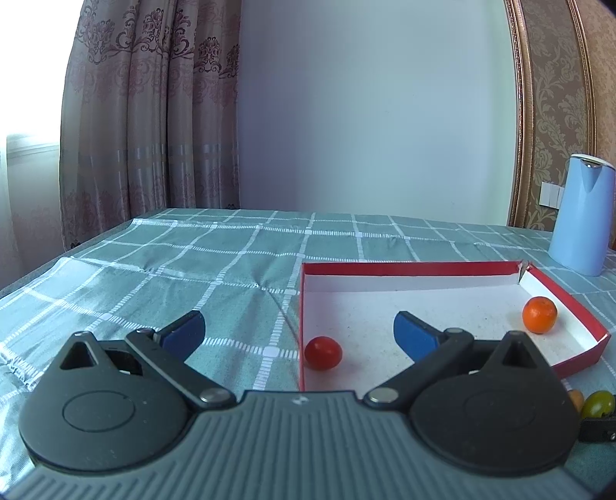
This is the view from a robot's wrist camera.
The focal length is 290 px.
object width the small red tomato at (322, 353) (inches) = 1.1
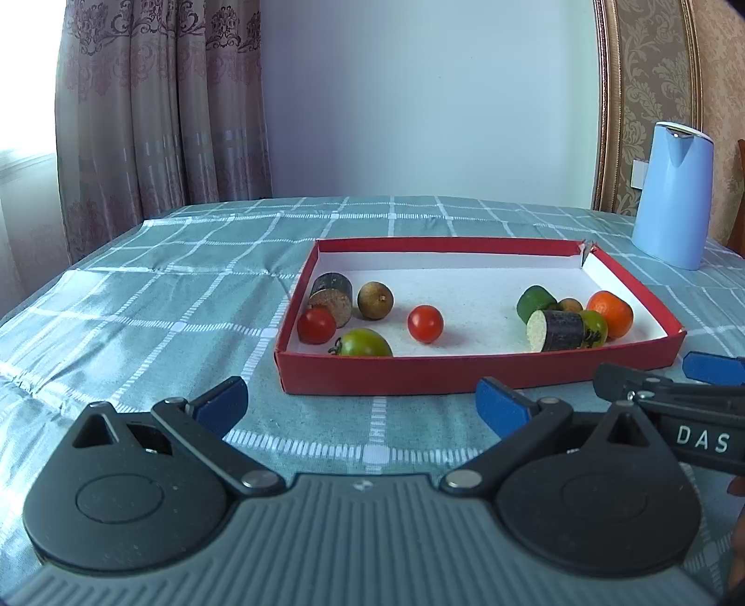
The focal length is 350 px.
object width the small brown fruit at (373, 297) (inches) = 1.1
